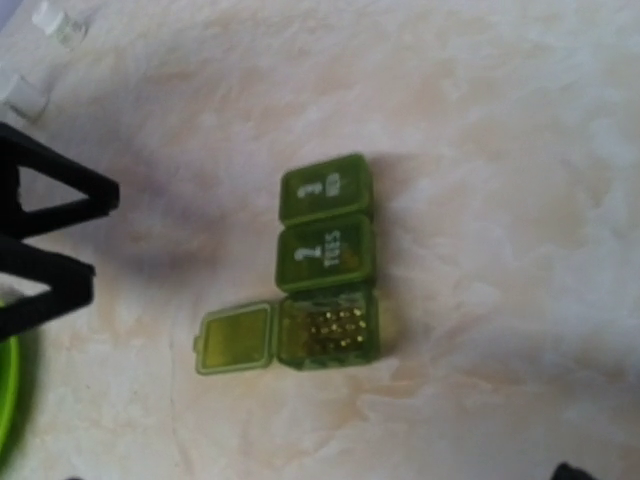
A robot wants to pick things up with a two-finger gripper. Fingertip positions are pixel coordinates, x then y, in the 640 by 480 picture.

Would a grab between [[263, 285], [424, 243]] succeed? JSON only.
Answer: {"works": true}

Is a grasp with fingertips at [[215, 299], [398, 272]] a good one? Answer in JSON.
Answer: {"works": true}

